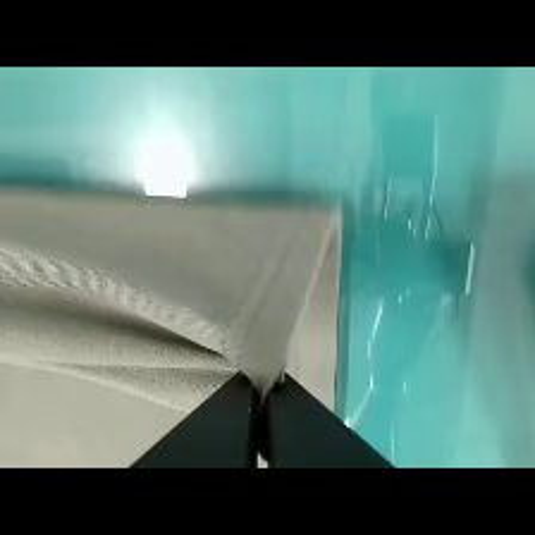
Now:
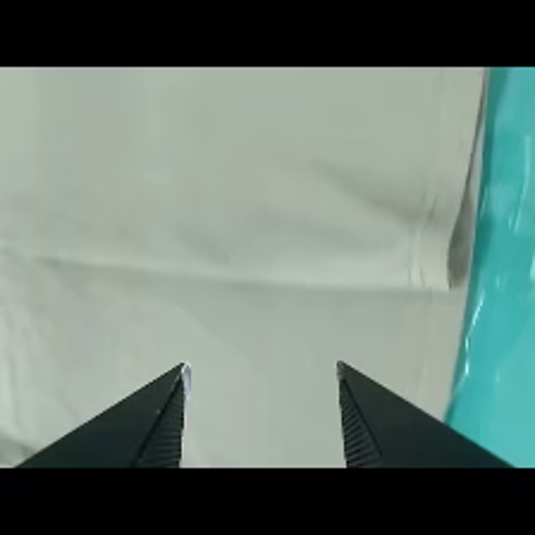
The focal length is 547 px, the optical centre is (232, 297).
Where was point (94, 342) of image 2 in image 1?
out of view
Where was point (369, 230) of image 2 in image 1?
hidden
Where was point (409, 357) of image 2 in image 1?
out of view
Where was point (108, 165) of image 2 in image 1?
out of view
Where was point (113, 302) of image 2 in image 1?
out of view
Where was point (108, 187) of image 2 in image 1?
out of view
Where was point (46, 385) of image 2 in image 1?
out of view
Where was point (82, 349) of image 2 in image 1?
out of view
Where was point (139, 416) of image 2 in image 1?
on the gripper
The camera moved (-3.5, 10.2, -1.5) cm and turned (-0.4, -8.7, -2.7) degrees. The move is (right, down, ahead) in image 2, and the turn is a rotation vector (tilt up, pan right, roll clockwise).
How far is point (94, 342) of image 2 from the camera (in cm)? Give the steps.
Same point in image 1: out of view, so can't triangulate
Estimated depth ≈ 38.9 cm
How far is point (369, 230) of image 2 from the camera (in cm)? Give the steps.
Same point in image 1: hidden, so can't triangulate
Estimated depth ≈ 30.0 cm
